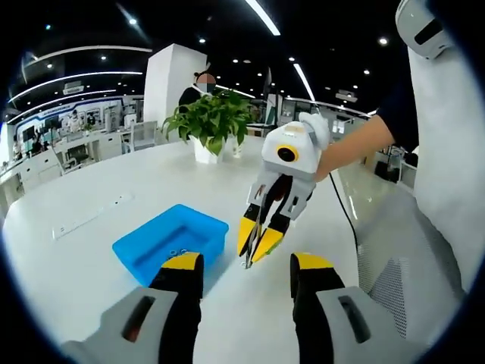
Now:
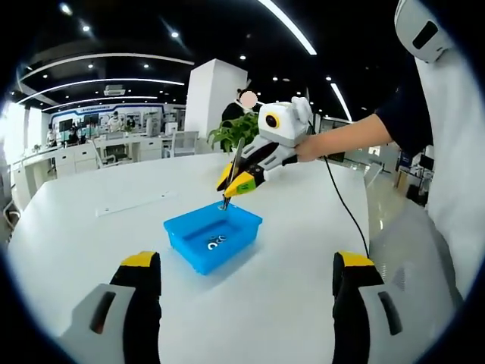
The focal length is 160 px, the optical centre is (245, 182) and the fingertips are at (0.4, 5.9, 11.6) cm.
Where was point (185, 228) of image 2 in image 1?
[139, 247]
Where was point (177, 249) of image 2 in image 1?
[133, 275]
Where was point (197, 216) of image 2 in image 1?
[153, 228]
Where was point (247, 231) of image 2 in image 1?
[212, 244]
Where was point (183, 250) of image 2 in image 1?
[138, 276]
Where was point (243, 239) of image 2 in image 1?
[209, 254]
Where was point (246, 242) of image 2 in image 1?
[214, 254]
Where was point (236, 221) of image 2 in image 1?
[198, 228]
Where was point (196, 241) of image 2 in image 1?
[153, 261]
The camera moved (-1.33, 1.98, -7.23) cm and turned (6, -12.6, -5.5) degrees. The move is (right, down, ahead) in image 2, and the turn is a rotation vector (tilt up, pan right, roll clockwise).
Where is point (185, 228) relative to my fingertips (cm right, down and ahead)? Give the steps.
Same point in image 1: (139, 247)
Lens distortion: too large to triangulate
Depth: about 30.8 cm
Right of the camera: about -12.6 cm
Down from the camera: about 9.7 cm
From the fingertips = (right, down, depth) - fingertips = (-12.6, 9.7, 30.8) - (0.4, 5.9, 11.6) = (-13.0, 3.8, 19.2) cm
Is that point where the fingertips would close? no
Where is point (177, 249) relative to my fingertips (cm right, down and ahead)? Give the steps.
Same point in image 1: (133, 275)
Lens distortion: too large to triangulate
Depth: about 25.9 cm
Right of the camera: about -12.6 cm
Down from the camera: about 12.5 cm
From the fingertips = (right, down, depth) - fingertips = (-12.6, 12.5, 25.9) - (0.4, 5.9, 11.6) = (-13.0, 6.6, 14.3) cm
Is that point where the fingertips would close? no
